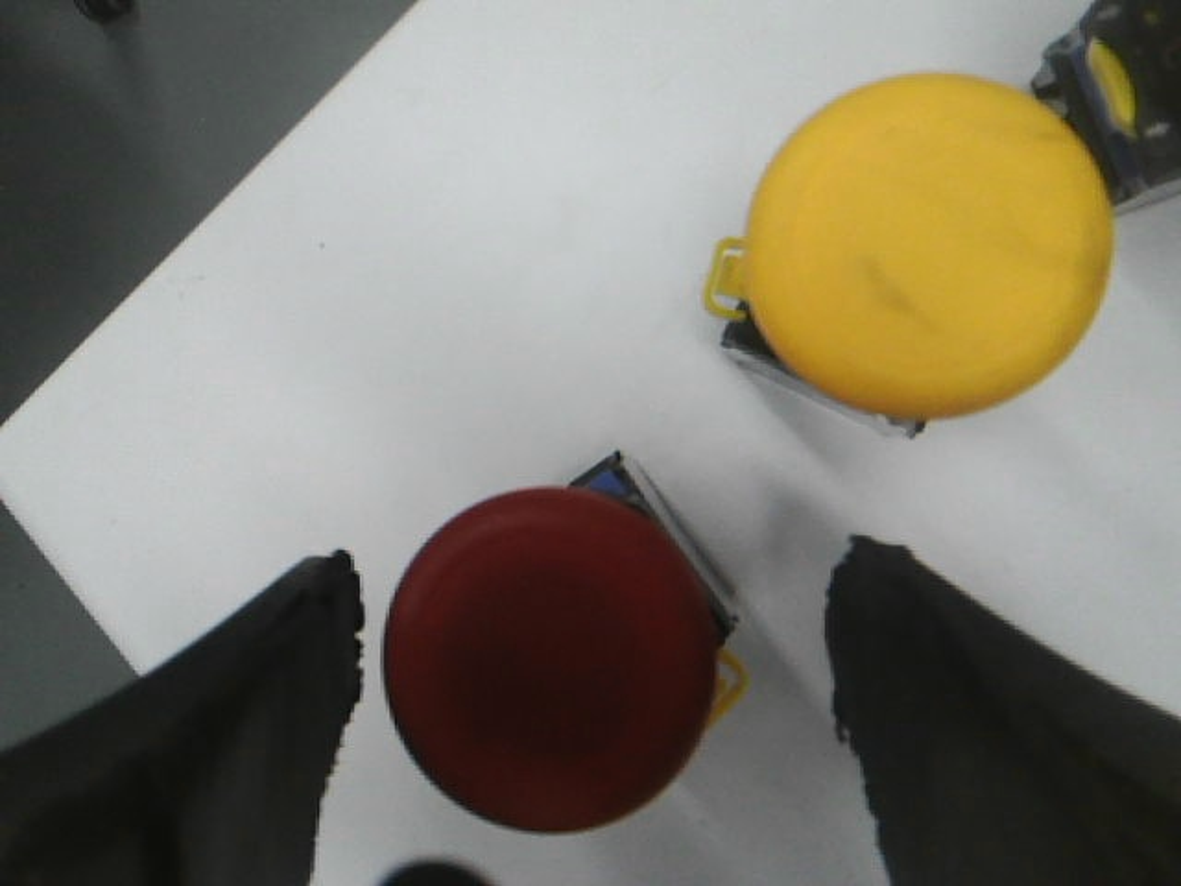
In a pixel editor, which arrow, right or left, would you hold to drag a marker placed on the yellow button near x=929, y=235 over to the red button near x=550, y=635? left
If the red button near x=550, y=635 were packed so it is in the same image column as the yellow button near x=929, y=235, would that mean pushing it right? yes
